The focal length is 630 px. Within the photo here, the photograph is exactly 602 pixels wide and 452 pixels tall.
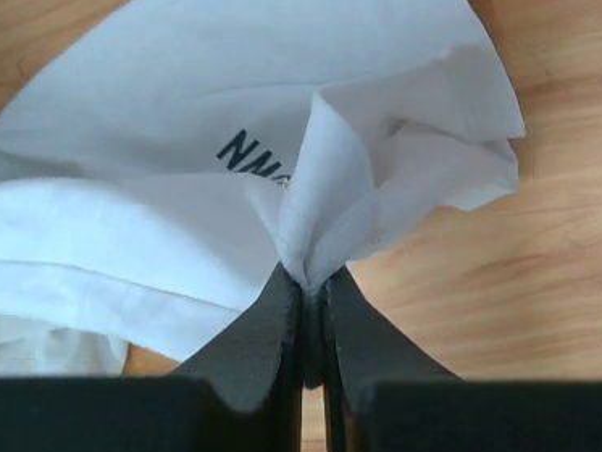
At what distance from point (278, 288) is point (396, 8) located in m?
0.278

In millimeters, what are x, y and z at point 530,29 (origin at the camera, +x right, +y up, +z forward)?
(124, 106, 326)

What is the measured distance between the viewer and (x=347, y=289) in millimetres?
115

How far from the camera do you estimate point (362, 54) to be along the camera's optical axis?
0.364 metres

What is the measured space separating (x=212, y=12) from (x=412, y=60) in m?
0.136

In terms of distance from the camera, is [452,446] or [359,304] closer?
[452,446]

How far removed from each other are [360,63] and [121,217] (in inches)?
7.42

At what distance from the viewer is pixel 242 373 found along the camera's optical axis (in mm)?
78

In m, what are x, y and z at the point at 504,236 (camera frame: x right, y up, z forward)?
(0.116, -0.006, 0.354)

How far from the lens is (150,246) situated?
0.229 m

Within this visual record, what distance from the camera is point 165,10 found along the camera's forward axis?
40.9 cm

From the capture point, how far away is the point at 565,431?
0.106 feet

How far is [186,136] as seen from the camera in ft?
1.380

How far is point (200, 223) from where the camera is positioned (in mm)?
233

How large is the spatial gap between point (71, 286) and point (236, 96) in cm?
19.6

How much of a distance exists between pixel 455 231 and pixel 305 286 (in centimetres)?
26.0

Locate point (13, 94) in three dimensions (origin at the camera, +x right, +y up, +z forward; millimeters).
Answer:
(-219, 101, 474)

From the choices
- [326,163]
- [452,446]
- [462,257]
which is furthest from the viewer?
[462,257]

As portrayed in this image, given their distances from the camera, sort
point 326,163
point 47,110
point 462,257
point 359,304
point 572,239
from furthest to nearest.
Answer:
point 47,110, point 462,257, point 572,239, point 326,163, point 359,304

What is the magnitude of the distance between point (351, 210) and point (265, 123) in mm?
270

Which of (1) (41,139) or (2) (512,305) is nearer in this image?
(2) (512,305)

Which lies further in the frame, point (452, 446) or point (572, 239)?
point (572, 239)

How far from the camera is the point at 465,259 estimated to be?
0.365 m
